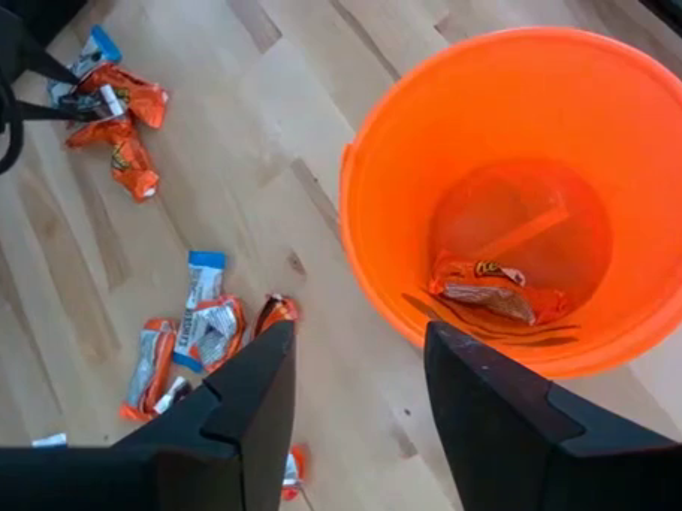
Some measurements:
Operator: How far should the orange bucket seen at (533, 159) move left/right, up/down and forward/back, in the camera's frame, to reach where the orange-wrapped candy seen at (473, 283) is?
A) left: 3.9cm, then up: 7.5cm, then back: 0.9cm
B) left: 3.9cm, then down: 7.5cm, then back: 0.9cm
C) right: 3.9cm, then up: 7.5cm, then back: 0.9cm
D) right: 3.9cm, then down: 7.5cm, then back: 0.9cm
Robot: B
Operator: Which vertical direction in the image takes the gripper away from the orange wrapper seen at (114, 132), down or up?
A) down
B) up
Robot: A
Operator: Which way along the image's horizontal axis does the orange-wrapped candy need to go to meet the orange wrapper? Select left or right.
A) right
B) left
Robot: B
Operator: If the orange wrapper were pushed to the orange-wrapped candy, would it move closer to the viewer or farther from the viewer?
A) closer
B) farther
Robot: A
